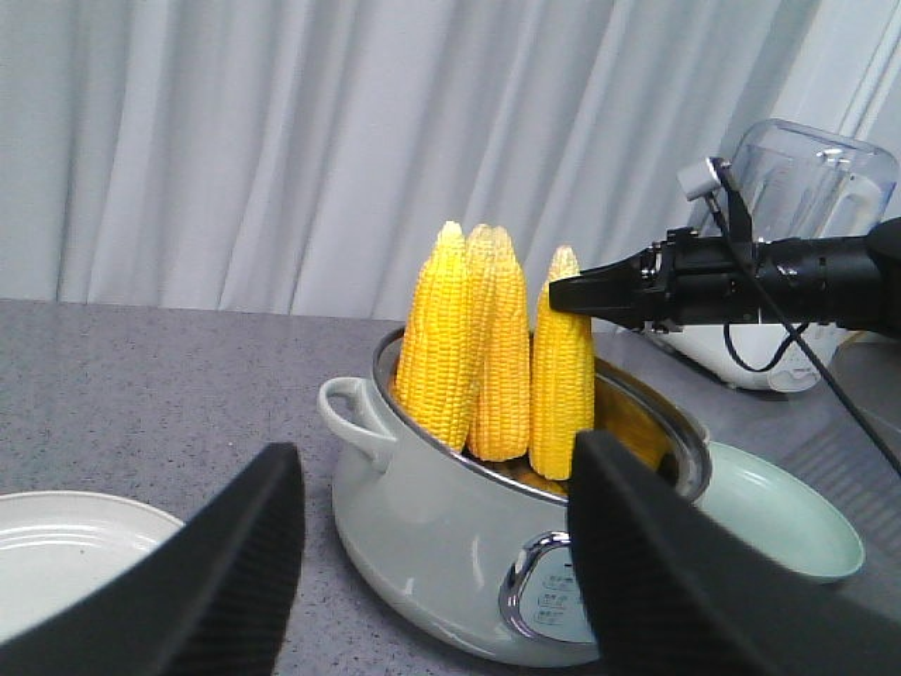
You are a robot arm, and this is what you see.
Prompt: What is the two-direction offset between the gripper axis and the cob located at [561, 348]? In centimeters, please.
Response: 10.6 cm to the right and 14.8 cm down

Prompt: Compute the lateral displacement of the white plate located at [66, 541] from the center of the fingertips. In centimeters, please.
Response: 21.3 cm to the left

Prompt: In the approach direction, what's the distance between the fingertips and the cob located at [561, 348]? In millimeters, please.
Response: 384 mm

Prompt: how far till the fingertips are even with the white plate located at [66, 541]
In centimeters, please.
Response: 24.1 cm

